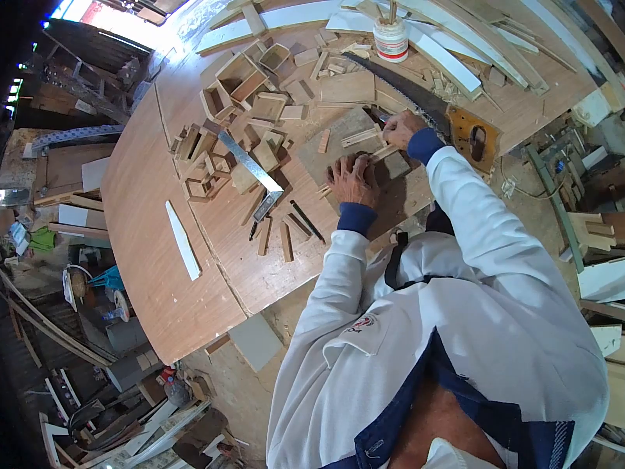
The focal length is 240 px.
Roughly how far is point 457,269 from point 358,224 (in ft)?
0.683

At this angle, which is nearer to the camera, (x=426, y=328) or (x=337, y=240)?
(x=426, y=328)

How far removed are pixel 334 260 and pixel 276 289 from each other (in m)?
0.264

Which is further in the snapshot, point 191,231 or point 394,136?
point 191,231

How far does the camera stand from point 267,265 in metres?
0.634

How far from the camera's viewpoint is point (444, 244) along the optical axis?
0.436 m

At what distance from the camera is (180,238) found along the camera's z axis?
0.755 metres

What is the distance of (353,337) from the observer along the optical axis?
26.5cm

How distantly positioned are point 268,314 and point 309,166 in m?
1.267

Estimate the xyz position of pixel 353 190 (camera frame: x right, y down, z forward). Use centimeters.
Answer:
(7.5, -8.2, 43.2)

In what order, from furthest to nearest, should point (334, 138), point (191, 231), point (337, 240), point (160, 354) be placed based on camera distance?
point (160, 354) → point (191, 231) → point (334, 138) → point (337, 240)

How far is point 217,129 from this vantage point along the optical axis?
2.187 feet

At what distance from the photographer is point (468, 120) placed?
401 millimetres

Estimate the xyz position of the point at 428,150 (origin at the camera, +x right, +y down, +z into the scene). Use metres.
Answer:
(0.184, -0.140, 0.340)

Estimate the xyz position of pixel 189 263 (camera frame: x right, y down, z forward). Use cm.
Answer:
(-42.5, 9.3, 74.4)

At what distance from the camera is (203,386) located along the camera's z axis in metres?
1.897

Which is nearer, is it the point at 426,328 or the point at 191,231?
the point at 426,328

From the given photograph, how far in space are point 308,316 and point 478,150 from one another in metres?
0.489

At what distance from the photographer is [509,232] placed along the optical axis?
24.4cm

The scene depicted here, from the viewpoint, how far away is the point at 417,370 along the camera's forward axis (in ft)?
0.535

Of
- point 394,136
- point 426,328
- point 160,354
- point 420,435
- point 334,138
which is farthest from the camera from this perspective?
point 160,354

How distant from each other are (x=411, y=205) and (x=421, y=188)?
45mm

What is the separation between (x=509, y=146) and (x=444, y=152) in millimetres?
271
